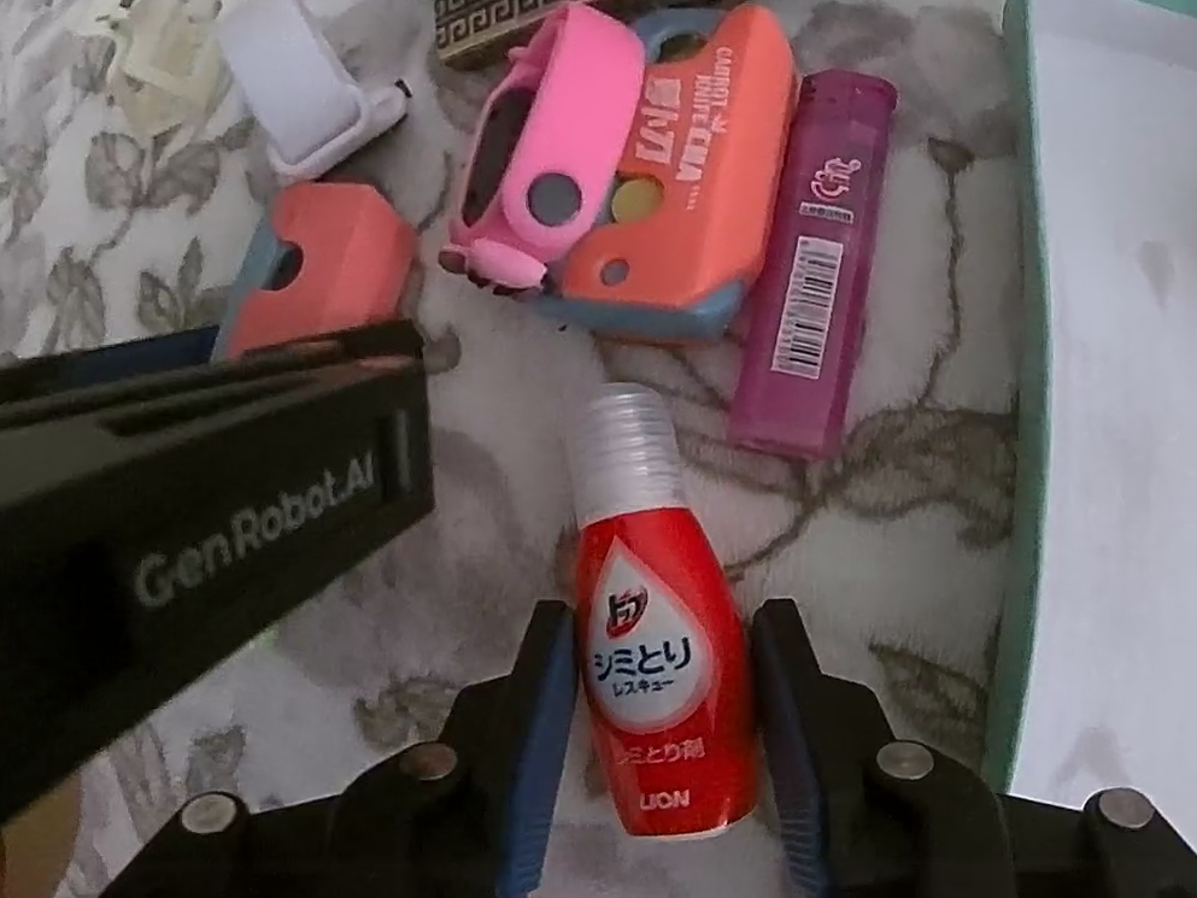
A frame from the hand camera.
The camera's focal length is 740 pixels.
[request] For a narrow frame that holds only half the photo, left or right, which half should go in so the purple lighter is excluded? Answer in JSON.
[reply] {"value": "left"}
[request] If objects in the photo were listed from top to bottom, which of the purple lighter or the red bottle at (661, 635) would come later? Answer in JSON.
[reply] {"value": "the red bottle"}
